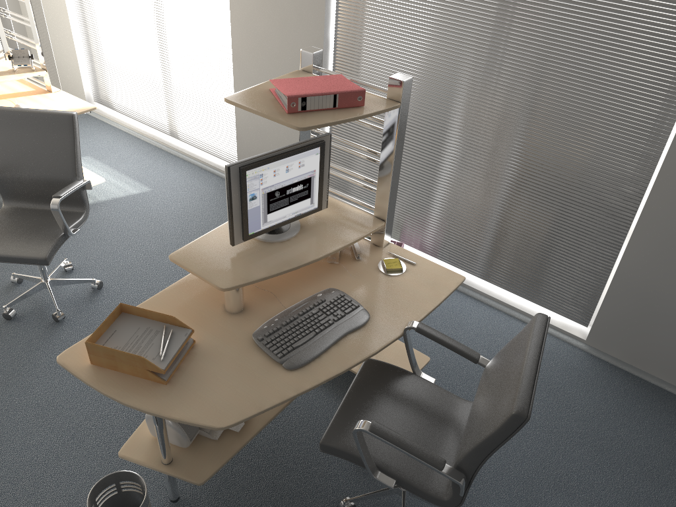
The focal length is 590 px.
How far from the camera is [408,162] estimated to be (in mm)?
3667

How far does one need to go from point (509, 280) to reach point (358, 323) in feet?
5.14

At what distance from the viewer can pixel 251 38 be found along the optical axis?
12.8 feet

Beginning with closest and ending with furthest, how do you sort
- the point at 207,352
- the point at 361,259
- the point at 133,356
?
the point at 133,356 < the point at 207,352 < the point at 361,259

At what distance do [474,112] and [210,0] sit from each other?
81.8 inches

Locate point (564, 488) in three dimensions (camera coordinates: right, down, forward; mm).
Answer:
(1037, 1073, 2676)

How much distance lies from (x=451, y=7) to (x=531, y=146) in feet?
2.76

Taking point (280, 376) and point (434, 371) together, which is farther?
point (434, 371)

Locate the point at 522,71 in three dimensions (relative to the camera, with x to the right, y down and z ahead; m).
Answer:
(0.94, -0.92, 2.98)

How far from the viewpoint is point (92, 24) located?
506 cm

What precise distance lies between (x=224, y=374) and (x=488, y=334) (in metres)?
1.85

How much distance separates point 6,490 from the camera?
8.25 ft

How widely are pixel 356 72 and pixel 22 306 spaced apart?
243 centimetres

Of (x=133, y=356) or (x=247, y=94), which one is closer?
(x=133, y=356)

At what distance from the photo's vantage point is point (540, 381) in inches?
126

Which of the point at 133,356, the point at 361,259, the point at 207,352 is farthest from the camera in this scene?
the point at 361,259

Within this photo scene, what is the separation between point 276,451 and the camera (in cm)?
274

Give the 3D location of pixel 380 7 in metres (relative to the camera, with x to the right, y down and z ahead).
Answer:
(0.24, -1.39, 3.30)

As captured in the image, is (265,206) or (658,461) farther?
(658,461)

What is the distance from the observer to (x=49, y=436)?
2739mm

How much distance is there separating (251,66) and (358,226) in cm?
188

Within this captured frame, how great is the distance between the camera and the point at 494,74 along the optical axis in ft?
10.1

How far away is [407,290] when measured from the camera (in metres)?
2.60
